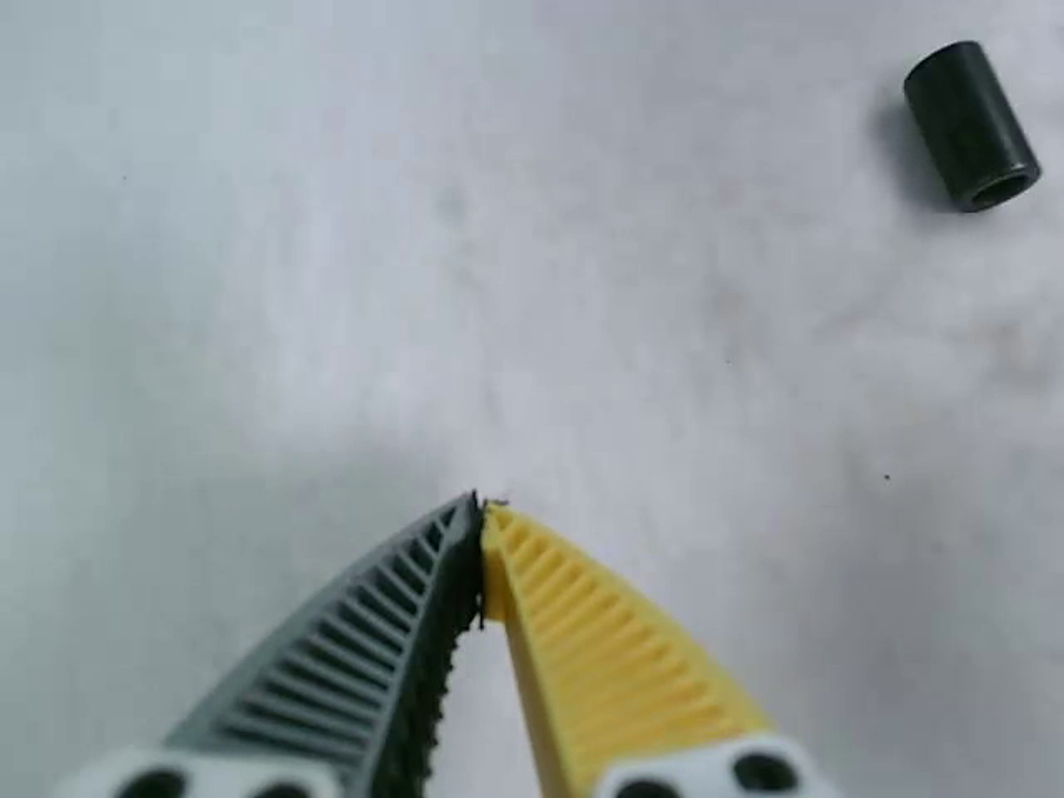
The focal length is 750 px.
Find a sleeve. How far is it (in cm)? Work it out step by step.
Pixel: (973, 125)
Opposite edges: (931, 53), (1004, 202)
Size in the image = √((1004 − 931)² + (202 − 53)²) = 166 px
Physical size ≈ 3.8 cm
Depth = focal length × physical size / size in the image = 750 × 3.8 / 166 = 17.2 cm
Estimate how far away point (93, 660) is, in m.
0.17
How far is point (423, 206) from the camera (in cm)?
19.2
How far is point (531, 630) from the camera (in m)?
0.10
